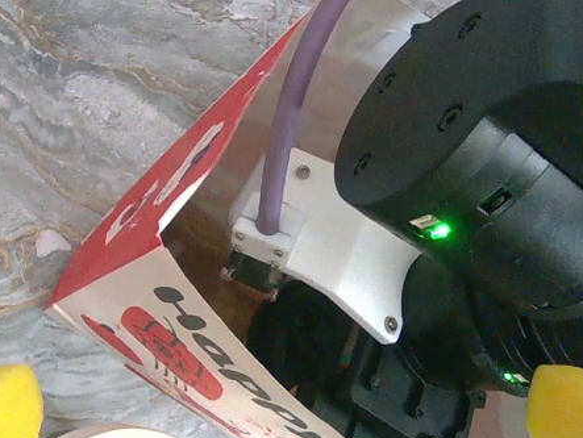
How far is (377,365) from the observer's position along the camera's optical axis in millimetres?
199

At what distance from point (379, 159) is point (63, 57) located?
338 mm

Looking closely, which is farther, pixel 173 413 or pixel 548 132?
pixel 173 413

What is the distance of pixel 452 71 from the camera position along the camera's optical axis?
0.365 ft

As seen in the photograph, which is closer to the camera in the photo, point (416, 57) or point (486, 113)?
point (486, 113)

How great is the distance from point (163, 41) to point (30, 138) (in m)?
0.142

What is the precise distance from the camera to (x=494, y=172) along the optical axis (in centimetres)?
10.1

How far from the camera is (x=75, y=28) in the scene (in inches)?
15.29

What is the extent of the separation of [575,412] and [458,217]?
0.042 metres

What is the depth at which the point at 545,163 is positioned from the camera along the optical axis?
0.101 metres

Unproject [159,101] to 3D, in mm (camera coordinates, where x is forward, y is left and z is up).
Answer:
(412, 107, 95)

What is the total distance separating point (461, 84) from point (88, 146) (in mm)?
324

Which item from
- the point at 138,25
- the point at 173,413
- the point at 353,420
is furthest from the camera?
the point at 138,25

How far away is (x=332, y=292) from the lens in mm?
184

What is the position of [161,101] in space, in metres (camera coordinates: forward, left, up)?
(0.412, 0.106, 0.095)

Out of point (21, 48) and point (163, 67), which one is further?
point (163, 67)

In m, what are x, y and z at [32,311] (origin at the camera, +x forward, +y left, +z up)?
(0.327, 0.166, -0.059)

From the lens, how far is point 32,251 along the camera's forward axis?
33.5cm

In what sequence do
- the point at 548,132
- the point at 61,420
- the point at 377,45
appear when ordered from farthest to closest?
the point at 61,420, the point at 377,45, the point at 548,132

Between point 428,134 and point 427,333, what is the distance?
104 mm

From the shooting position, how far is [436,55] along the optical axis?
0.121 m

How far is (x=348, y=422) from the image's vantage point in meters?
0.204

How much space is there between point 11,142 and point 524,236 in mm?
340
